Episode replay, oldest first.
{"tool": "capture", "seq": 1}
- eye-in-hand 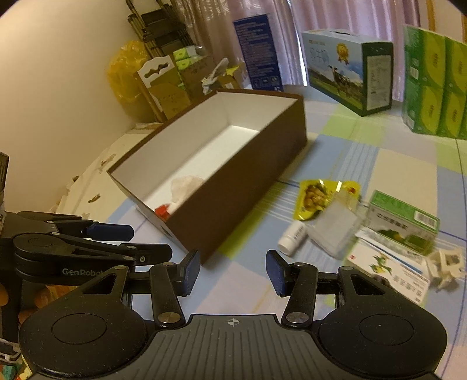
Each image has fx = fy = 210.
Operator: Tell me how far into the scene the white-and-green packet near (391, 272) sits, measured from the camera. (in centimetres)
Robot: 21.1cm
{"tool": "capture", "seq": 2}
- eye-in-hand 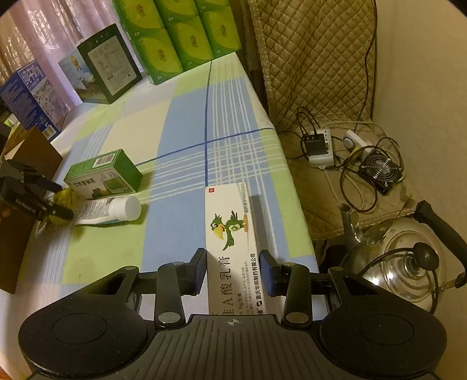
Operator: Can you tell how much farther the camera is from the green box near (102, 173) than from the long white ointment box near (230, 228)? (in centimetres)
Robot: 9.5cm
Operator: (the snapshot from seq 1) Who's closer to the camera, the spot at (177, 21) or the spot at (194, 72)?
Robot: the spot at (194, 72)
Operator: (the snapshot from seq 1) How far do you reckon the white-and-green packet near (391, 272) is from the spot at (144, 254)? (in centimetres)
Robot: 27.8cm
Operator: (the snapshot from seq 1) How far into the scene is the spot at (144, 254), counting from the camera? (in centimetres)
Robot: 15.9cm
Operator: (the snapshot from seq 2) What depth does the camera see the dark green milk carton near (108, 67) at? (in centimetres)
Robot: 42.3cm
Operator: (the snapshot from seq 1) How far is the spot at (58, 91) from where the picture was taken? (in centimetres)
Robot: 102.4cm
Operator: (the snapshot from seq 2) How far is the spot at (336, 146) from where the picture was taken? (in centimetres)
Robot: 62.7cm
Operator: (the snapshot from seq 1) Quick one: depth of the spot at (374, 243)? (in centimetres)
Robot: 24.5cm
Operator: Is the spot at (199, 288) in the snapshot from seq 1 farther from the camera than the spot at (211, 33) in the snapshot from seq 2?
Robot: no
